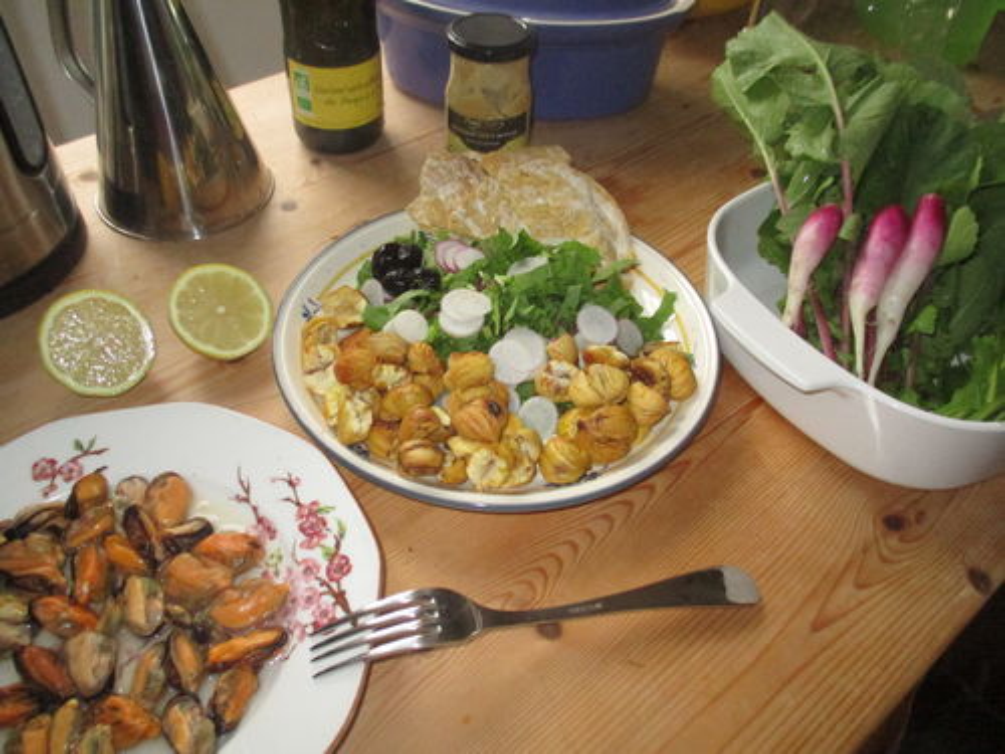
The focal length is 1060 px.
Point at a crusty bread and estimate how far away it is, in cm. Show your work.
Pixel: (519, 198)
Endpoints: (419, 181), (624, 216)
Span in pixels = √((624 - 419)² + (216 - 181)²) = 208 px
Actual span ≈ 13.0 cm
Depth = focal length × actual span / span in pixels = 1060 × 13.0 / 208 = 66.2 cm
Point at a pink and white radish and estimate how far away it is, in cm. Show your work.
Pixel: (909, 274)
Endpoints: (869, 383), (937, 196)
Span in pixels = √((937 - 869)² + (383 - 196)²) = 199 px
Actual span ≈ 9.3 cm
Depth = focal length × actual span / span in pixels = 1060 × 9.3 / 199 = 49.5 cm
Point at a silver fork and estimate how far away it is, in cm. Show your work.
Pixel: (473, 618)
Endpoints: (312, 646), (754, 586)
Span in pixels = √((754 - 312)² + (646 - 586)²) = 446 px
Actual span ≈ 20.0 cm
Depth = focal length × actual span / span in pixels = 1060 × 20.0 / 446 = 47.5 cm
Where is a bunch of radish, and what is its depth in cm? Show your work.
Pixel: (871, 272)
Endpoints: (796, 328), (935, 196)
Span in pixels = √((935 - 796)² + (328 - 196)²) = 192 px
Actual span ≈ 9.1 cm
Depth = focal length × actual span / span in pixels = 1060 × 9.1 / 192 = 50.2 cm
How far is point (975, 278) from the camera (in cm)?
51.1
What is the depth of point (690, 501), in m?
0.549
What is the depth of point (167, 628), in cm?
48.0
